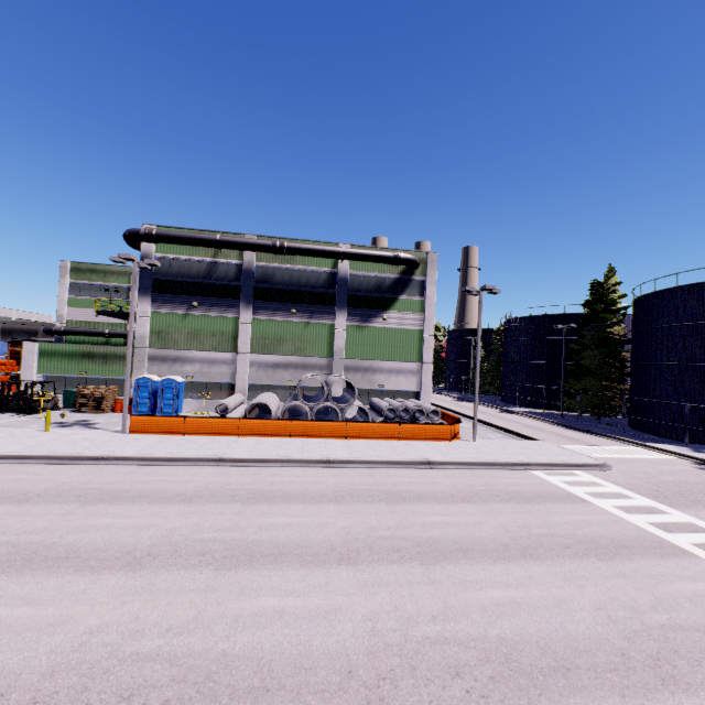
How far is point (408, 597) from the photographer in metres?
7.61

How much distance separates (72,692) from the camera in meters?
5.13

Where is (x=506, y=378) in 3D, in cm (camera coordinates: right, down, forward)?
(2244, 378, 5147)

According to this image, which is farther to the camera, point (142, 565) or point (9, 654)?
point (142, 565)

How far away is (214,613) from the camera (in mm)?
6852

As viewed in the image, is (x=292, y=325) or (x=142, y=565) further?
(x=292, y=325)

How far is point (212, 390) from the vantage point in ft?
96.4

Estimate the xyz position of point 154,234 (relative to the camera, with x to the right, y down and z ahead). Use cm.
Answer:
(-1526, -914, 2720)

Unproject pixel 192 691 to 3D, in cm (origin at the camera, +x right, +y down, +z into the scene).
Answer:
(-239, 504, 525)

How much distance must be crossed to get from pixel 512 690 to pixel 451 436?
17.1 m

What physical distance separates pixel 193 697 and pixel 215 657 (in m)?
0.71

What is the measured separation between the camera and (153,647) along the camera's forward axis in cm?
599

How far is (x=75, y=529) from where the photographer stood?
971 centimetres

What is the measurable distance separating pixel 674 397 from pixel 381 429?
24.6m

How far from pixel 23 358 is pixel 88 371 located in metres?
4.61

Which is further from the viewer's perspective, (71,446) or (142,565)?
(71,446)

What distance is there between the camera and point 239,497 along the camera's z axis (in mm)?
12484

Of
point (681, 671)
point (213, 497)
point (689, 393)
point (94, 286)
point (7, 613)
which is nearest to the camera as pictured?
point (681, 671)

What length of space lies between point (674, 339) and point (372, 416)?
25.0m

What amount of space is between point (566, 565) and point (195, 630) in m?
8.90

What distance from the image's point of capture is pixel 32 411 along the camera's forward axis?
24.5 m

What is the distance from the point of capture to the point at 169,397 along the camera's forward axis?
2680 centimetres

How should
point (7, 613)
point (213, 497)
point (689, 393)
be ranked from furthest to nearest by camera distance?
point (689, 393)
point (213, 497)
point (7, 613)
